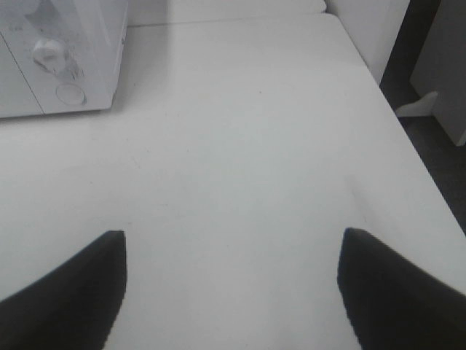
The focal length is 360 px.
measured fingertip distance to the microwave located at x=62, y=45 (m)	0.408
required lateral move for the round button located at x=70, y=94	left
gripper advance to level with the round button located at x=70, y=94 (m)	0.388
